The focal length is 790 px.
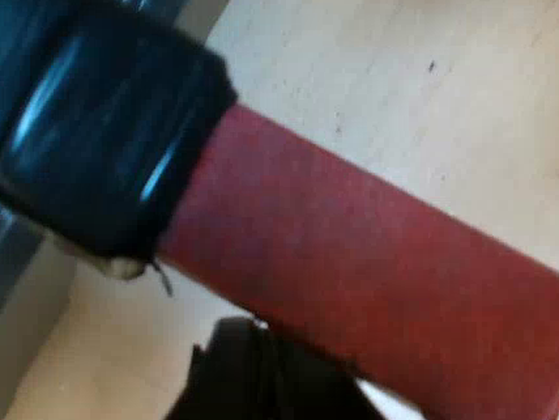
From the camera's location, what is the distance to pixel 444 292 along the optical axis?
3.50 inches

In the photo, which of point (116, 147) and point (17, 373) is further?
point (17, 373)

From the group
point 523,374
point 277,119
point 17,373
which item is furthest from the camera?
point 277,119

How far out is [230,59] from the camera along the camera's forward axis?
297 millimetres

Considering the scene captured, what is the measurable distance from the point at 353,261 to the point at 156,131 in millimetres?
26

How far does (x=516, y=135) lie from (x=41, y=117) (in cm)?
24.3

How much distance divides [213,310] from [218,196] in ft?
0.64

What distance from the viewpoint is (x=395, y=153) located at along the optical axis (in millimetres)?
296

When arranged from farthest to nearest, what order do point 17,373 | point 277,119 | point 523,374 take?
point 277,119 > point 17,373 > point 523,374

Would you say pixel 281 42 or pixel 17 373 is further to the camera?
pixel 281 42

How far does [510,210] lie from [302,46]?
0.10 metres

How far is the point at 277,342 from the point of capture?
106 millimetres

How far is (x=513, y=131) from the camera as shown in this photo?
0.989ft

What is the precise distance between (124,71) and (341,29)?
223 millimetres

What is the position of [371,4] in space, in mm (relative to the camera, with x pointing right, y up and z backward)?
(35, 79, -306)

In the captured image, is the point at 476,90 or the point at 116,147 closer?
the point at 116,147

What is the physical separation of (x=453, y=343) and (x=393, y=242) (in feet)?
0.04

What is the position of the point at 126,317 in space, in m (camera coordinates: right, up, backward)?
(-0.054, -0.038, -0.277)

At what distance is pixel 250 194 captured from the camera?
0.09 metres

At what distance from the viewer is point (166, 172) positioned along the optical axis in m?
0.09

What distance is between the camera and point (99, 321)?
0.28m

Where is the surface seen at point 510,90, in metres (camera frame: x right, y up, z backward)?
(0.087, 0.045, -0.304)

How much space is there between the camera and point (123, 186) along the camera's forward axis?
87mm
